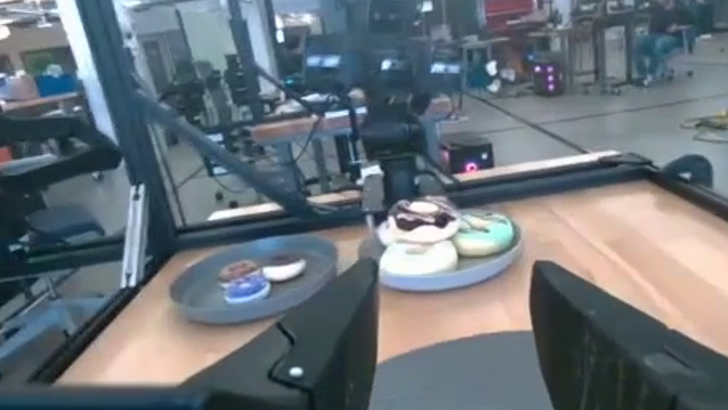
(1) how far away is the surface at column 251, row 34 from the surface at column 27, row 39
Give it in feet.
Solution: roughly 7 ft
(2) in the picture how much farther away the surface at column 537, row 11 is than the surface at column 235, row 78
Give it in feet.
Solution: roughly 6 ft
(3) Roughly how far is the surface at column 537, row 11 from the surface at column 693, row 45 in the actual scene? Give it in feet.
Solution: roughly 5 ft
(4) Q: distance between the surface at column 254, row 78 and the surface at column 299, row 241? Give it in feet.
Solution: roughly 6 ft
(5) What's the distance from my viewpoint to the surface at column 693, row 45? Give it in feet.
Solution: roughly 14 ft
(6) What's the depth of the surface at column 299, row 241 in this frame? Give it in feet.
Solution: roughly 2 ft
